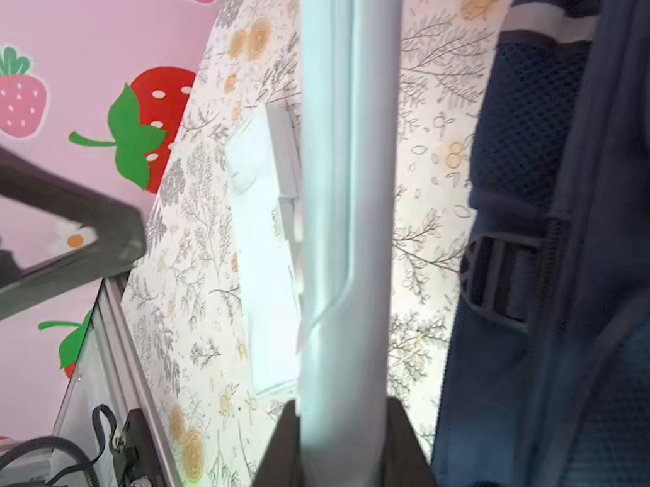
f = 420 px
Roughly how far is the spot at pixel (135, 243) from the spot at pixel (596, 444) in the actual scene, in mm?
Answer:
Around 137 mm.
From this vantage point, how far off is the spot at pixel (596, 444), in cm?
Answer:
The camera is 11 cm from the spot at pixel (596, 444).
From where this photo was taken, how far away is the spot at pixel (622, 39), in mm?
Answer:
Approximately 121 mm.
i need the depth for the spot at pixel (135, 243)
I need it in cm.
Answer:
Somewhere near 14 cm.
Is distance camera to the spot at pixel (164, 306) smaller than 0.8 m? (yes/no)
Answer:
yes
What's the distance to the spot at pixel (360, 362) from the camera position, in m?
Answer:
About 0.07 m.
